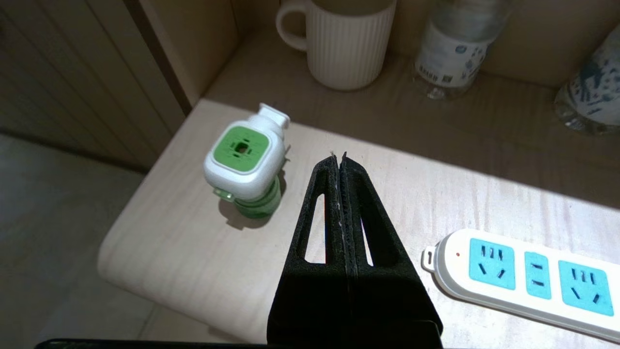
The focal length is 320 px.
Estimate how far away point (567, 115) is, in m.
0.334
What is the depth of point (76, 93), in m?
0.846
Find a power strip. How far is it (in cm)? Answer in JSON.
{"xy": [523, 278], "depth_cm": 23.4}
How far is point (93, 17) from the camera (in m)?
0.577
